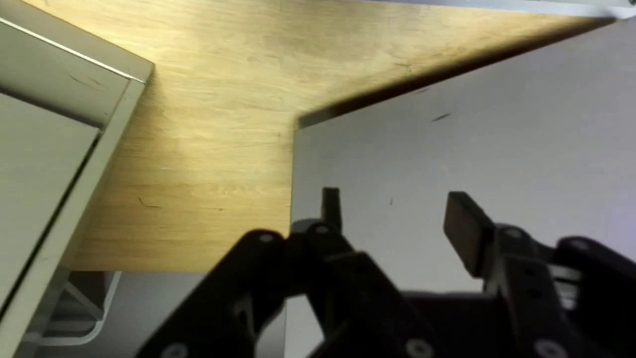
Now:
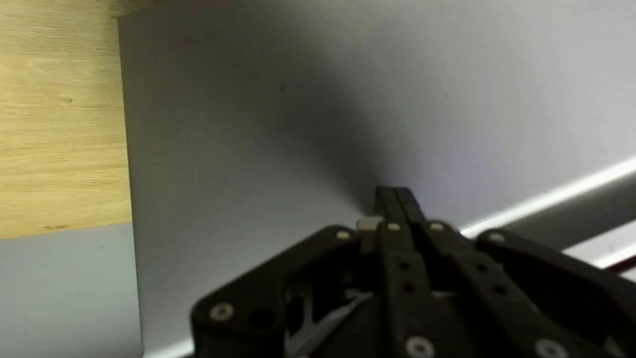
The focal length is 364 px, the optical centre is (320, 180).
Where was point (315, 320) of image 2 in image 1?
on the gripper
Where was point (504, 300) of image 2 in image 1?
on the gripper
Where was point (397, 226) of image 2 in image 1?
on the gripper
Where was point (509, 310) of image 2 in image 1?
on the gripper
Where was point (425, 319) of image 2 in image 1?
on the gripper
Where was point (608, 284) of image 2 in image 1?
on the gripper
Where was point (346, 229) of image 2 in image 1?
on the gripper
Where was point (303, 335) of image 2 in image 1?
on the gripper
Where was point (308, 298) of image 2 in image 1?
on the gripper
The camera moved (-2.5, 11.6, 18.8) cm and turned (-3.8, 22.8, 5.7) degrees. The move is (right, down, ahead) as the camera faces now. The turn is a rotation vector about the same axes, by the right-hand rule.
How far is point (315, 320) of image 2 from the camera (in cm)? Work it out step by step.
Same point in image 1: it moves with the camera, so can't triangulate
Depth by eye: about 11.2 cm
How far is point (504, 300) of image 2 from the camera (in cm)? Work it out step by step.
Same point in image 1: it moves with the camera, so can't triangulate
Depth by eye: about 8.5 cm
